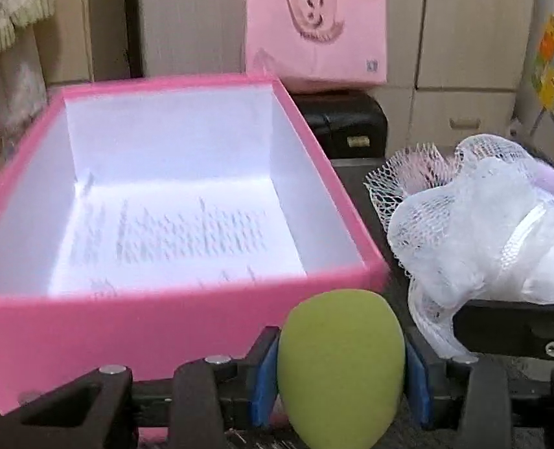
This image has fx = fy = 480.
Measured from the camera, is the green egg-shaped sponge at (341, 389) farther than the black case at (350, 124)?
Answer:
No
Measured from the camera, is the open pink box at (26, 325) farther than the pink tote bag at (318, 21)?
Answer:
No
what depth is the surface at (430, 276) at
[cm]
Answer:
15.5 cm
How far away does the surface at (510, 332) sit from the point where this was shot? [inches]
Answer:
5.2 in
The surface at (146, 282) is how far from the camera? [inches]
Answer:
13.7 in
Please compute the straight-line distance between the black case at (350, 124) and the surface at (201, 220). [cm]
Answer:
66.7 cm
